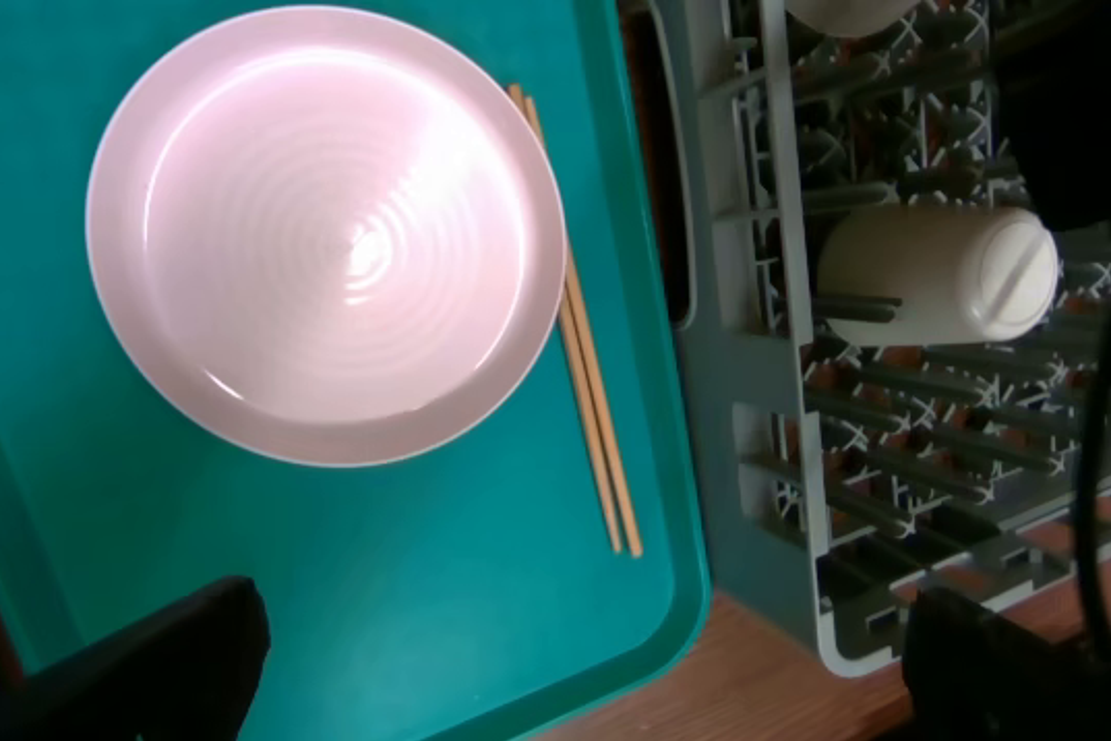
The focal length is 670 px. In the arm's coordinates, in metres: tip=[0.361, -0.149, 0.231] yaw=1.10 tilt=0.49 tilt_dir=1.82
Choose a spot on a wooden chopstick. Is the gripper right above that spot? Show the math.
Wooden chopstick: at (578, 338)
Going straight down, the gripper lands at: (400, 381)
Gap right in the image ≈ 0.087 m
Gap up in the image ≈ 0.017 m
Image right, in the arm's axes = (cos(yaw), sin(yaw)) = (cos(1.10), sin(1.10)) = (0.454, 0.891)
Image up, in the arm's axes = (-sin(yaw), cos(yaw)) = (-0.891, 0.454)
Move = gap right · image right + gap up · image up = 0.087 · (0.454, 0.891) + 0.017 · (-0.891, 0.454) = (0.024, 0.085) m
Target = tip + move = (0.361, -0.149) + (0.024, 0.085) = (0.385, -0.064) m
Distance to move = √(0.024² + 0.085²) = 0.088 m
Lined up (within 0.02 m)? 0.088 ≥ 0.02, so no
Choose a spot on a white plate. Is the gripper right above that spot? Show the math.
White plate: at (325, 230)
Going straight down, the gripper lands at: (400, 381)
Gap right in the image ≈ -0.030 m
Gap up in the image ≈ 0.067 m
Image right, in the arm's axes = (cos(yaw), sin(yaw)) = (cos(1.10), sin(1.10)) = (0.454, 0.891)
Image up, in the arm's axes = (-sin(yaw), cos(yaw)) = (-0.891, 0.454)
Move = gap right · image right + gap up · image up = -0.030 · (0.454, 0.891) + 0.067 · (-0.891, 0.454) = (-0.073, 0.004) m
Target = tip + move = (0.361, -0.149) + (-0.073, 0.004) = (0.288, -0.145) m
Distance to move = √((-0.073)² + 0.004²) = 0.073 m
Lined up (within 0.02 m)? 0.073 ≥ 0.02, so no
